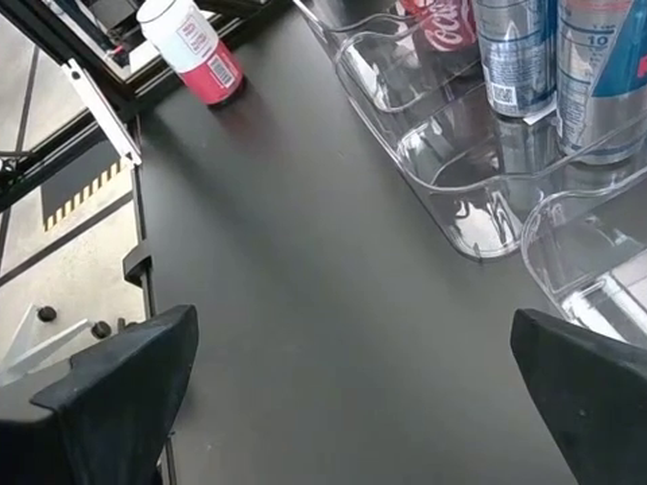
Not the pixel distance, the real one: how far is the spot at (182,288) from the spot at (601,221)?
354 millimetres
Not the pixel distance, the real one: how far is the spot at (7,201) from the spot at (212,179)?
426 millimetres
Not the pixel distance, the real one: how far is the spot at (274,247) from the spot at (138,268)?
169 millimetres
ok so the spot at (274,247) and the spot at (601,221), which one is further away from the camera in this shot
The spot at (274,247)
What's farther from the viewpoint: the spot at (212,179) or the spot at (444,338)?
The spot at (212,179)
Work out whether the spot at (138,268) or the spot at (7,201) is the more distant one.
The spot at (7,201)
